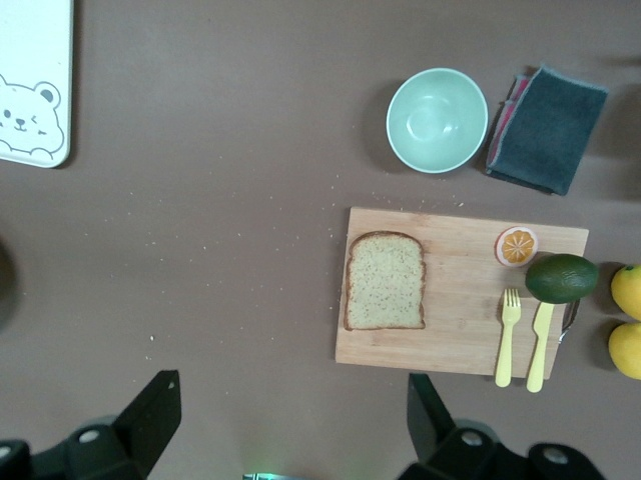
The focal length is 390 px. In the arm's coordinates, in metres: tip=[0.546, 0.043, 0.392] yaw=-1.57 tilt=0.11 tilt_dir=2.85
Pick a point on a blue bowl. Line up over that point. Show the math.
Blue bowl: at (437, 112)
Where the gripper would land: (321, 222)
Gap right in the picture ≈ 0.150 m
Gap up in the picture ≈ 0.145 m
Picture right, in the arm's axes = (cos(yaw), sin(yaw)) = (cos(-1.57), sin(-1.57)) = (0.001, -1.000)
Picture up, in the arm's axes = (-sin(yaw), cos(yaw)) = (1.000, 0.001)
Move = gap right × picture right + gap up × picture up = 0.150 × (0.001, -1.000) + 0.145 × (1.000, 0.001) = (0.145, -0.150) m
Goal = tip + move = (0.546, 0.043) + (0.145, -0.150) = (0.691, -0.107) m
Distance to move = √(0.145² + (-0.150)²) = 0.209 m
Lined up before the move (within 0.02 m)? 0.209 ≥ 0.02, so no
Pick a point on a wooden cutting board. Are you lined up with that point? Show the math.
Wooden cutting board: at (466, 282)
Where the gripper would land: (321, 222)
Gap right in the picture ≈ 0.206 m
Gap up in the picture ≈ -0.086 m
Picture right, in the arm's axes = (cos(yaw), sin(yaw)) = (cos(-1.57), sin(-1.57)) = (0.001, -1.000)
Picture up, in the arm's axes = (-sin(yaw), cos(yaw)) = (1.000, 0.001)
Move = gap right × picture right + gap up × picture up = 0.206 × (0.001, -1.000) + (-0.086) × (1.000, 0.001) = (-0.086, -0.206) m
Goal = tip + move = (0.546, 0.043) + (-0.086, -0.206) = (0.460, -0.163) m
Distance to move = √((-0.086)² + (-0.206)²) = 0.223 m
Lined up (within 0.02 m)? 0.223 ≥ 0.02, so no
